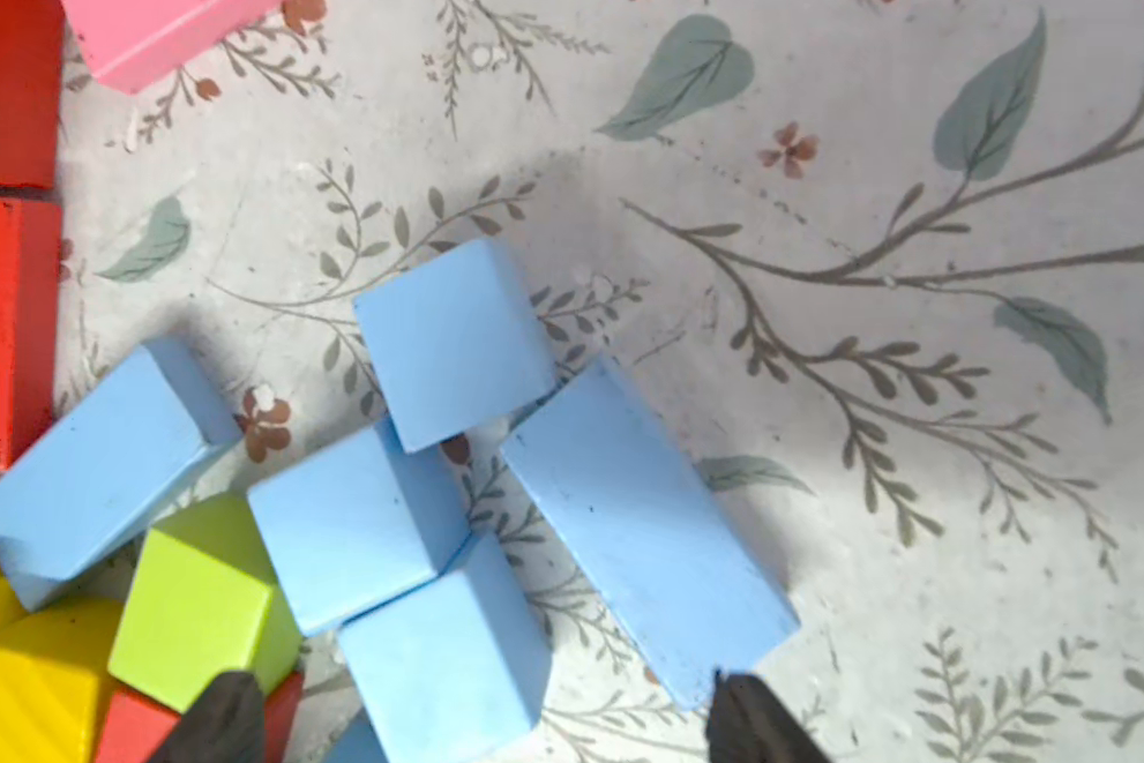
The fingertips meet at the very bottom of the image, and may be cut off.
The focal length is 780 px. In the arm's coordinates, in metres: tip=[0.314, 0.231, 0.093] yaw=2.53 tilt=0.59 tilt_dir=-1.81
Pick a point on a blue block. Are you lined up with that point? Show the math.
Blue block: at (622, 494)
Where the gripper would land: (577, 560)
Error right in the picture: about 0.011 m
Error up in the picture: about 0.016 m
Picture right, in the arm's axes = (cos(yaw), sin(yaw)) = (cos(2.53), sin(2.53)) = (-0.819, 0.574)
Picture up, in the arm's axes = (-sin(yaw), cos(yaw)) = (-0.574, -0.819)
Move = error right * picture right + error up * picture up = 0.011 * (-0.819, 0.574) + 0.016 * (-0.574, -0.819) = (-0.018, -0.007) m
Target = tip + move = (0.314, 0.231) + (-0.018, -0.007) = (0.296, 0.224) m
Distance to move = sqrt((-0.018)^2 + (-0.007)^2) = 0.019 m
Lined up (within 0.02 m)? 0.019 < 0.02, so yes
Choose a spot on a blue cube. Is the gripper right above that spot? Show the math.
Blue cube: at (83, 490)
Where the gripper would land: (577, 560)
Error right in the picture: about -0.111 m
Error up in the picture: about 0.012 m
Picture right, in the arm's axes = (cos(yaw), sin(yaw)) = (cos(2.53), sin(2.53)) = (-0.819, 0.574)
Picture up, in the arm's axes = (-sin(yaw), cos(yaw)) = (-0.574, -0.819)
Move = error right * picture right + error up * picture up = -0.111 * (-0.819, 0.574) + 0.012 * (-0.574, -0.819) = (0.084, -0.074) m
Target = tip + move = (0.314, 0.231) + (0.084, -0.074) = (0.398, 0.157) m
Distance to move = sqrt(0.084^2 + (-0.074)^2) = 0.112 m
Lined up (within 0.02 m)? 0.112 >= 0.02, so no
